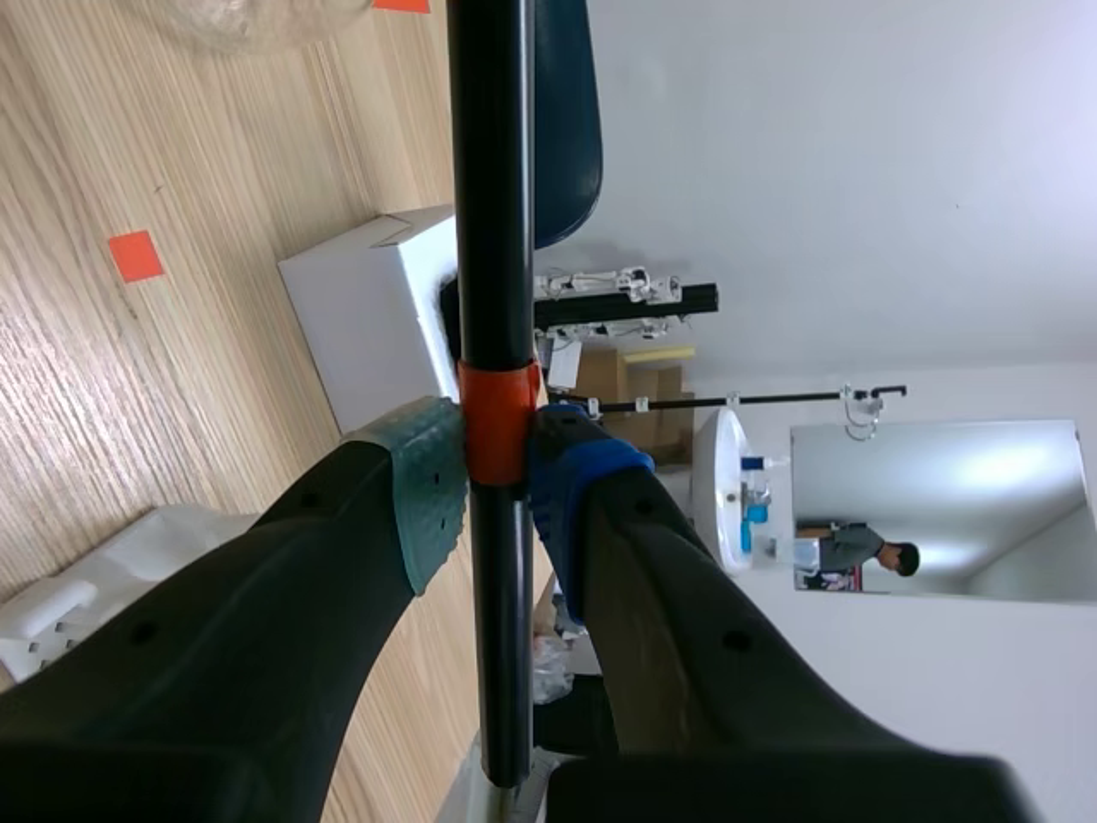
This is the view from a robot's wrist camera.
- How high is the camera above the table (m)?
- 0.265 m.
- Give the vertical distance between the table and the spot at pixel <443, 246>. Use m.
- 0.077 m.
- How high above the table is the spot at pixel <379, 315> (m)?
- 0.055 m.
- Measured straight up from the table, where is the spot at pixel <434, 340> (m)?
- 0.079 m.
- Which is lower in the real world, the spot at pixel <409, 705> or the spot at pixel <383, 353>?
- The spot at pixel <409, 705>.
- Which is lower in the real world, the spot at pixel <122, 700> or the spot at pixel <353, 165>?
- The spot at pixel <353, 165>.
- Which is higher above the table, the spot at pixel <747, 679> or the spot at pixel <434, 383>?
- The spot at pixel <747, 679>.
